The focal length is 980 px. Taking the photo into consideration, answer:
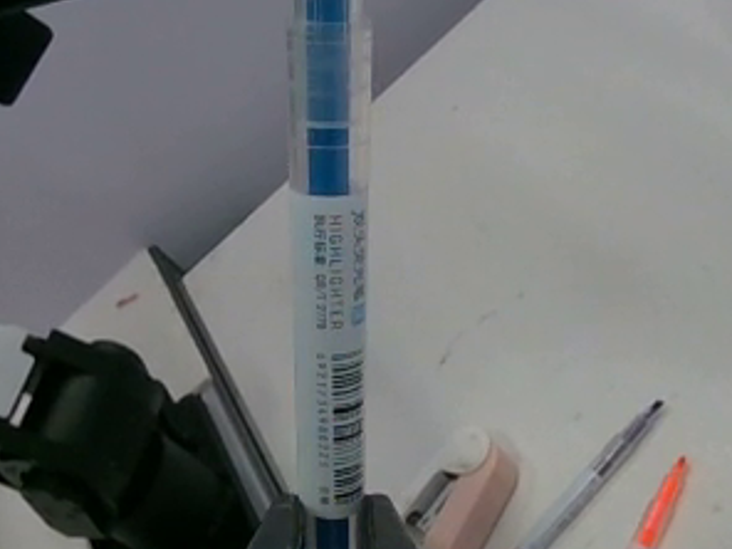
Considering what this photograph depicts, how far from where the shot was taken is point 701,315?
1.513 feet

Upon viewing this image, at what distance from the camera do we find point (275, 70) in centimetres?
76.4

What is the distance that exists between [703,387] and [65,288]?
524 mm

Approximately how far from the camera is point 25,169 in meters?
0.723

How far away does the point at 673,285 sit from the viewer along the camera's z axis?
48.1 centimetres

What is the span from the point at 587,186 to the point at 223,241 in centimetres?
30.3

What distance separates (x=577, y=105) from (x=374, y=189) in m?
0.148

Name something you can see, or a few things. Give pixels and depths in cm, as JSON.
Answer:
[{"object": "pen", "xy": [327, 218], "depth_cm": 12.5}]

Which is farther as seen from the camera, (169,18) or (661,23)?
(169,18)

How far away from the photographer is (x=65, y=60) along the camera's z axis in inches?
27.55

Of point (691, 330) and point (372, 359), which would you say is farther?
point (372, 359)

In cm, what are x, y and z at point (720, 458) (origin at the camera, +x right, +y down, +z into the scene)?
(15.1, 7.8, 40.9)

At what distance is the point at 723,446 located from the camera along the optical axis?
1.351 ft

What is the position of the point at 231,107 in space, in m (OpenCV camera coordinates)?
(-0.104, -0.127, 0.764)

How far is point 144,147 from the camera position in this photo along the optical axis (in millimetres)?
751

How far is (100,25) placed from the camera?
69.8 centimetres

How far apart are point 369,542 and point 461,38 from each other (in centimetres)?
65.1

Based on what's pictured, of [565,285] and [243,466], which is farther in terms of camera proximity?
[243,466]
